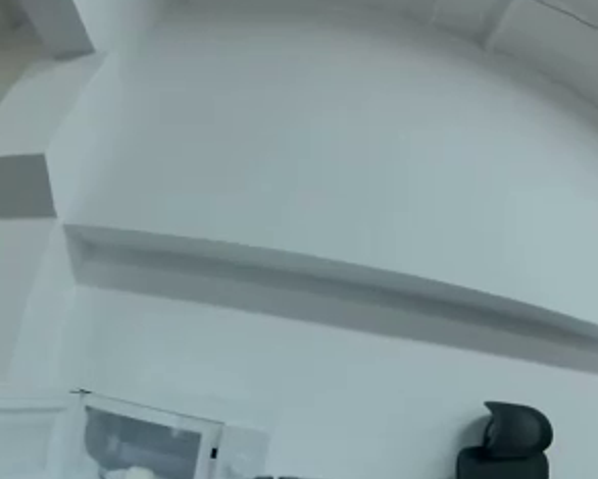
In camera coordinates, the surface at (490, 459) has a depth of 66.3 cm.
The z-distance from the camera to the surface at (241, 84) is 117.5 cm.
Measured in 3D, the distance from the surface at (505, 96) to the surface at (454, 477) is 164.3 cm.
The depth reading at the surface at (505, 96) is 134.9 cm.
